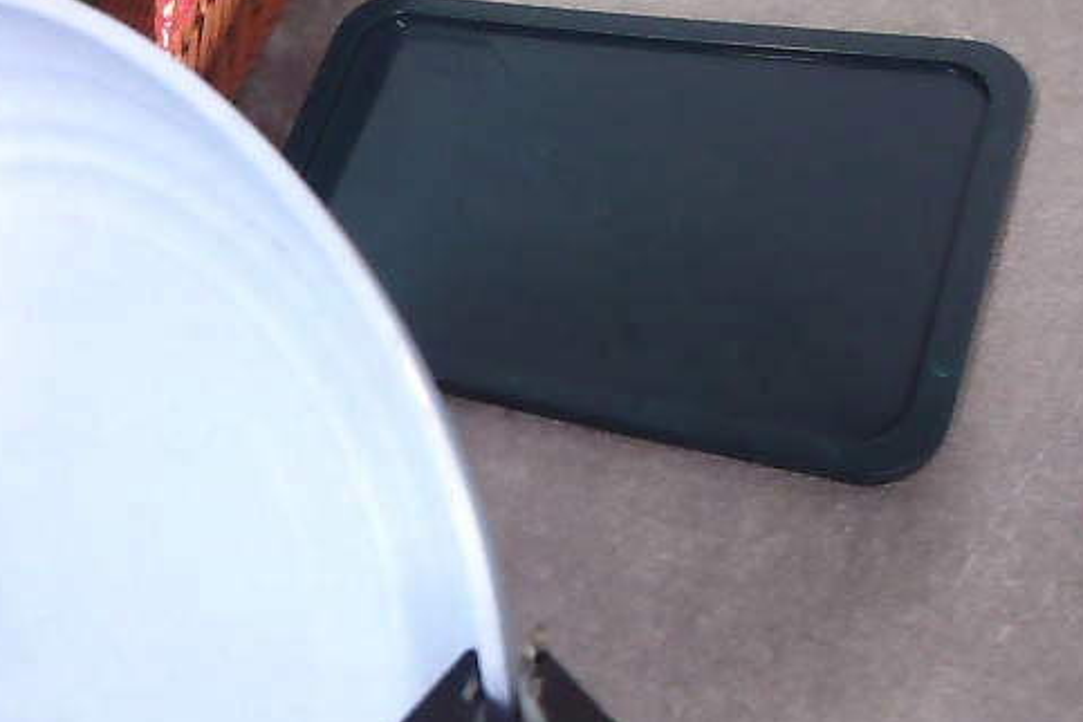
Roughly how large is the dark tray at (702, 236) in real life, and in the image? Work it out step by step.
Real size ≈ 26.1 cm
Opposite edges: (294, 134), (984, 276)
Size in the image = √((984 - 294)² + (276 - 134)²) = 704 px
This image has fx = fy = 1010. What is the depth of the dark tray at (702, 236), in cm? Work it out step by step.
Depth = focal length · real size / size in the image = 1010 · 26.1 / 704 = 37.4 cm
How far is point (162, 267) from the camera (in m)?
0.152
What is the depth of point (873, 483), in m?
0.312
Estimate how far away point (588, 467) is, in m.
0.340
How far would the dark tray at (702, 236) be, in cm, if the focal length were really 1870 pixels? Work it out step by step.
Depth = focal length · real size / size in the image = 1870 · 26.1 / 704 = 69.3 cm
